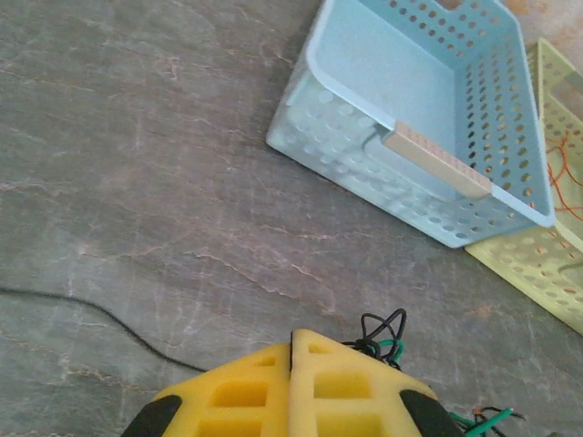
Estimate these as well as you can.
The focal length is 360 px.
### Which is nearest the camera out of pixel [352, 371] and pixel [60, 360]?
Pixel [352, 371]

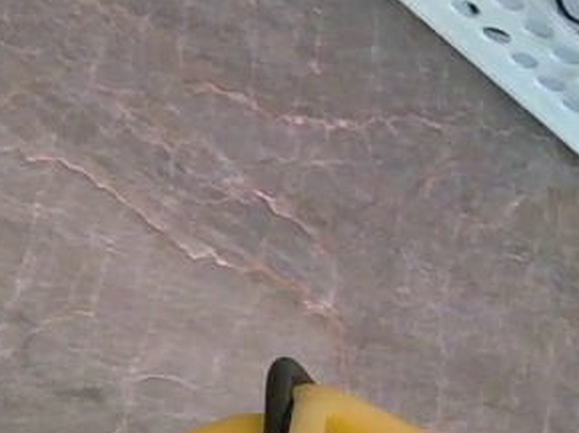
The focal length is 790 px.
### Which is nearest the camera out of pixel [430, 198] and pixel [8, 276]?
Pixel [8, 276]

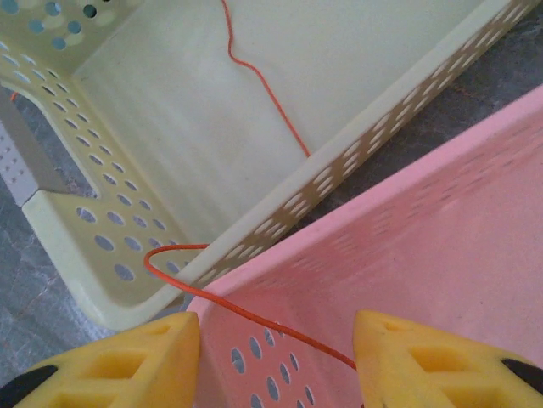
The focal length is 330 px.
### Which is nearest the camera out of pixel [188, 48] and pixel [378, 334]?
Pixel [378, 334]

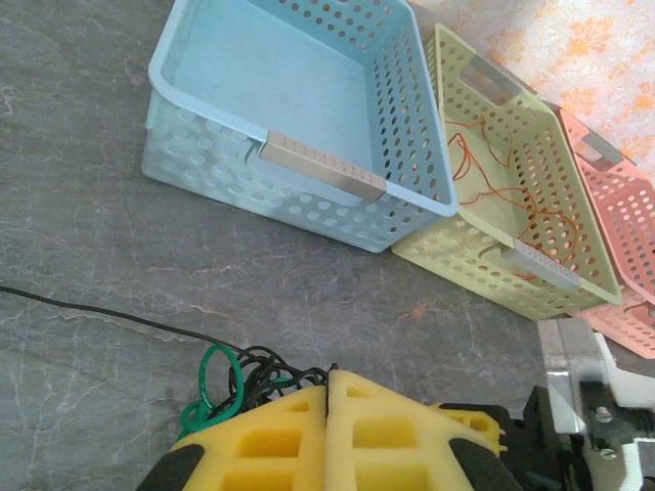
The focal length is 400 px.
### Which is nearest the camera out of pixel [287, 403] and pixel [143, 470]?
Pixel [287, 403]

